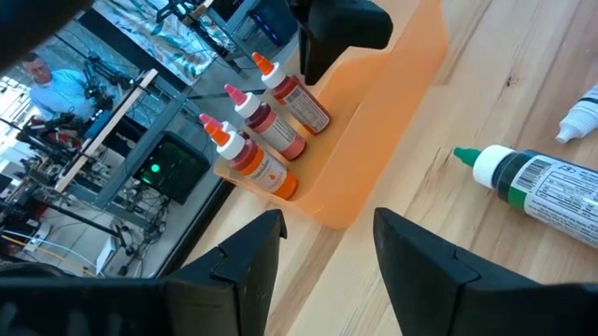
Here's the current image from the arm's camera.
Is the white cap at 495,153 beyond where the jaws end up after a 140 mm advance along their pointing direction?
No.
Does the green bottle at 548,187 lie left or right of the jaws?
Right.
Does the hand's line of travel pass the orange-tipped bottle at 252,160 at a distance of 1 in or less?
No.
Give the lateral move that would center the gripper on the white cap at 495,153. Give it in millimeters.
Right 111 mm.
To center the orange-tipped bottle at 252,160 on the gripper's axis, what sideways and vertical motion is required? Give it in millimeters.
Left 59 mm; down 39 mm.
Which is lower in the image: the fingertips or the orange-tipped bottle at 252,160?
The fingertips.
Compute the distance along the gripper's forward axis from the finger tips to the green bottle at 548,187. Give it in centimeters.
5 cm.
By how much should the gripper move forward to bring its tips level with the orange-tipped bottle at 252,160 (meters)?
0.19 m.
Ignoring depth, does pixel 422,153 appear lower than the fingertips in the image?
No.
